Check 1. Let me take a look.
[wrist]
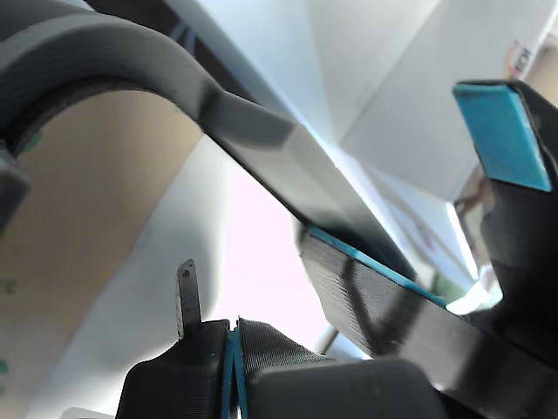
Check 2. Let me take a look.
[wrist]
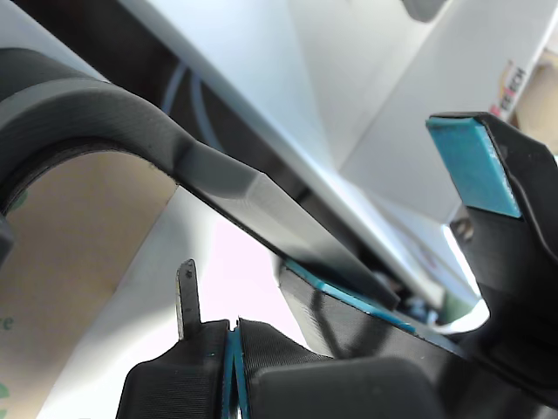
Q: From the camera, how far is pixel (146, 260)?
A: approximately 128 mm
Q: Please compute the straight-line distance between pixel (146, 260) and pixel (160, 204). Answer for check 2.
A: approximately 13 mm
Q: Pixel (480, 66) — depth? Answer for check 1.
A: approximately 318 mm
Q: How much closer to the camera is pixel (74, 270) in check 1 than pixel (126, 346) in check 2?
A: 31 mm
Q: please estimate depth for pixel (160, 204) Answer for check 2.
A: approximately 123 mm
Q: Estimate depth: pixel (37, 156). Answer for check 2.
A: approximately 102 mm
